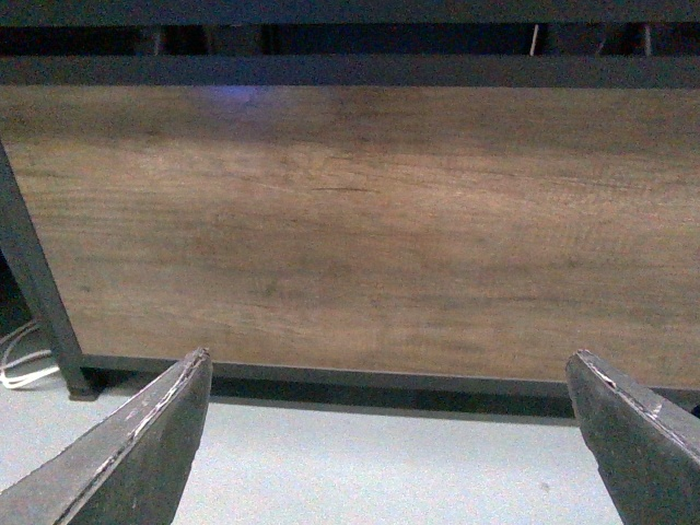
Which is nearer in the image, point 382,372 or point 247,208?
point 247,208

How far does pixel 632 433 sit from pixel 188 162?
0.484 m

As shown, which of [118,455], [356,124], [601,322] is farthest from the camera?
[601,322]

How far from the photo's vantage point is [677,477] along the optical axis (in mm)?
71

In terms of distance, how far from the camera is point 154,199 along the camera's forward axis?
50.6cm

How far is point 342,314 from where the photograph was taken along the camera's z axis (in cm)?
57.6

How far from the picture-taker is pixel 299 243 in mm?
524

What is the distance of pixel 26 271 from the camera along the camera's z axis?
0.562 meters

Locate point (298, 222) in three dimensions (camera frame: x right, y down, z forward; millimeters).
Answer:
(-61, -53, 509)

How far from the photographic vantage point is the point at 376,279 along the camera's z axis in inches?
21.38

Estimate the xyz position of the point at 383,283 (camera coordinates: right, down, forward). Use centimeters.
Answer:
(4.1, 2.0, 54.5)

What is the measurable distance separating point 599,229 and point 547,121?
0.144 m

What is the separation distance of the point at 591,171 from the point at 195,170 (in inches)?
16.75

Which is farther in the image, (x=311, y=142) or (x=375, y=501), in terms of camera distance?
(x=375, y=501)

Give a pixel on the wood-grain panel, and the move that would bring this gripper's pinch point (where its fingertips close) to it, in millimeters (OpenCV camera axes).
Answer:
(350, 230), offset (-8, -66, 409)

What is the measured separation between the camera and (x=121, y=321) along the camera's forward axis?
61.0 cm

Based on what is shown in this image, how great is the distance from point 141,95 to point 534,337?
0.545 meters

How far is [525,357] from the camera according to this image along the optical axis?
1.943 ft
